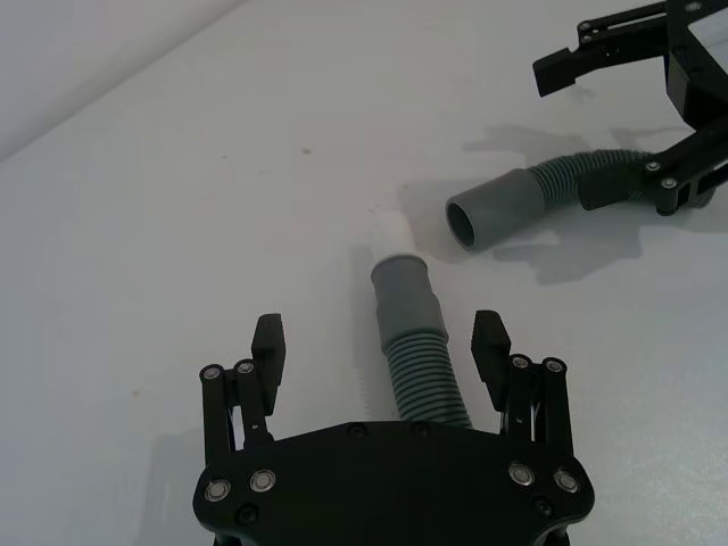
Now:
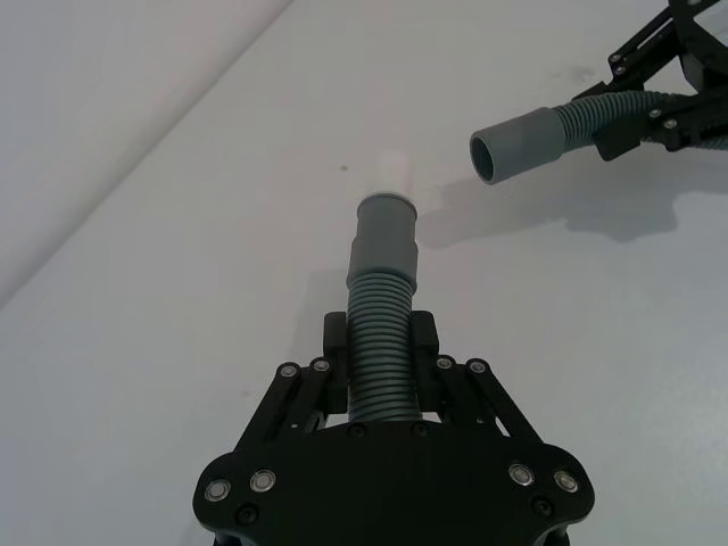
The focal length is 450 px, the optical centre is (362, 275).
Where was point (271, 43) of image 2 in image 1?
[266, 28]
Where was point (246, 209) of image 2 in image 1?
[203, 188]
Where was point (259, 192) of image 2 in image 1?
[222, 173]
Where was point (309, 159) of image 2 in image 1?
[284, 147]
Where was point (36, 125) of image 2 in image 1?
out of view
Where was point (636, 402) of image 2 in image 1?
[603, 455]
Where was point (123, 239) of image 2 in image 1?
[58, 201]
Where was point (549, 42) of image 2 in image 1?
hidden
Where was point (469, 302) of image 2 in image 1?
hidden
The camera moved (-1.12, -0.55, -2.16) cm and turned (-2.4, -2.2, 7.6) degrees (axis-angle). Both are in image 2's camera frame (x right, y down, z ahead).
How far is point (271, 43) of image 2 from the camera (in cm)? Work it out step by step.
Match in image 1: (266, 28)
Lens distortion: small
With the camera's turn undone = (266, 28) rotated by (2.4, 2.2, -7.6) degrees = (248, 19)
Disparity in y = 19 - 43 = -24 px
Pixels from centre = 19 - 275 = -256 px
Depth = (focal length * move down - pixels from centre * move ahead) / disparity = (450 * (-0.55) - (-256) * (-2.16)) / (-24) = (-247.5 - 552.96) / (-24) = -800.46 / (-24) = 33.4 cm
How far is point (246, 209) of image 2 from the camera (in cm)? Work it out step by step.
Match in image 1: (203, 188)
Lens distortion: small
With the camera's turn undone = (203, 188) rotated by (2.4, 2.2, -7.6) degrees = (210, 190)
Disparity in x = 210 - 246 = -36 px
Pixels from centre = 210 - 362 = -152 px
Depth = (focal length * move right - pixels from centre * move ahead) / disparity = (450 * (-1.12) - (-152) * (-2.16)) / (-36) = (-504 - 328.32) / (-36) = -832.32 / (-36) = 23.1 cm
